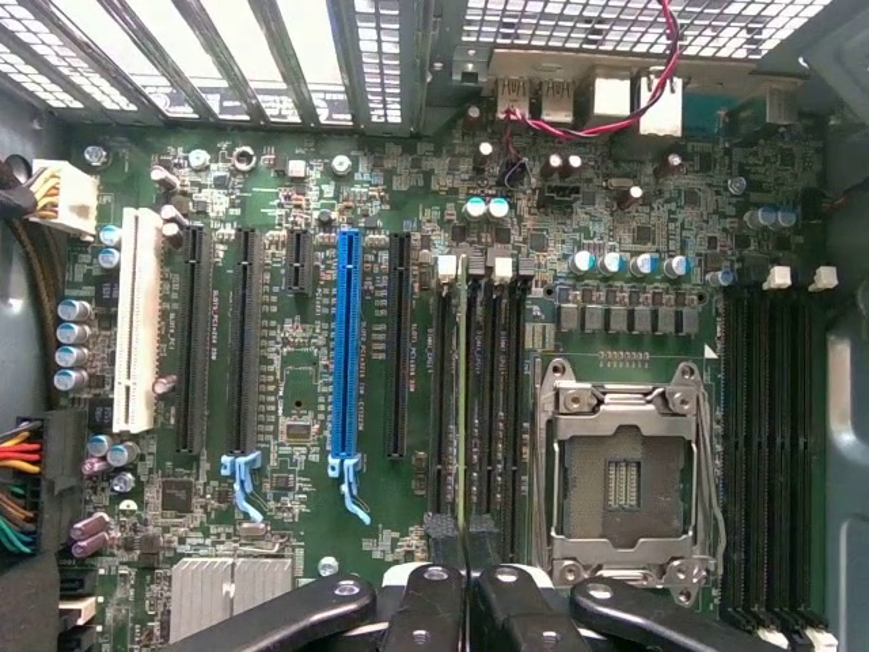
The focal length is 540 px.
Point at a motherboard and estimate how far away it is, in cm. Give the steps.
Position in the image: (367, 347)
Endpoints: (68, 389), (788, 380)
Apparent size = √((788 - 68)² + (389 - 380)²) = 720 px
Actual size ≈ 29.7 cm
Distance from the camera = focal length × actual size / apparent size = 540 × 29.7 / 720 = 22.3 cm
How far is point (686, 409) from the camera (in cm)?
22.1
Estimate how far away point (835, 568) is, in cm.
22.4
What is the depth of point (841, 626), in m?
0.221
